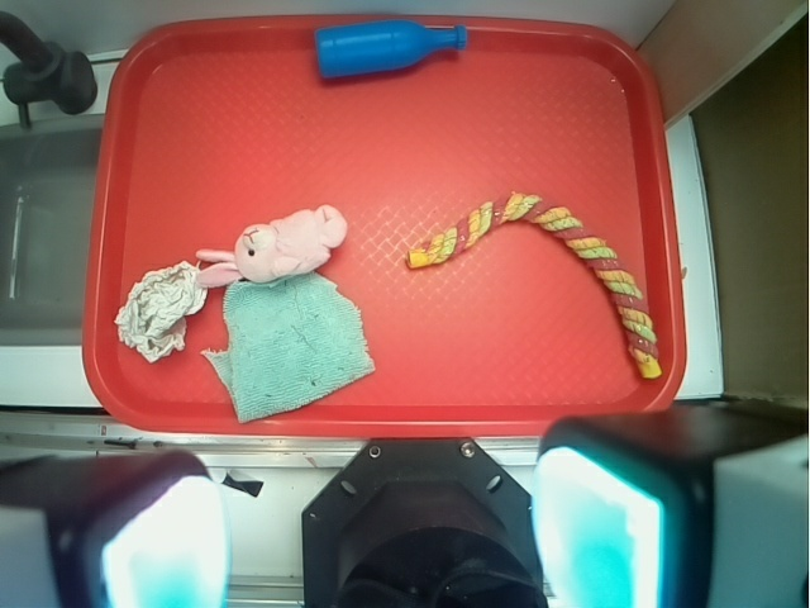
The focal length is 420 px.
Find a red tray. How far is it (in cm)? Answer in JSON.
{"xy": [532, 381], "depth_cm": 28.3}
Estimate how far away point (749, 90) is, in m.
0.245
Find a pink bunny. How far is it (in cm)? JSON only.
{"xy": [280, 245], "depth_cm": 25.9}
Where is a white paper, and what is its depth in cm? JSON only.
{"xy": [158, 308], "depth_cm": 25.5}
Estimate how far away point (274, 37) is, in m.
0.303
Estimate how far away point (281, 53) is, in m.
0.309
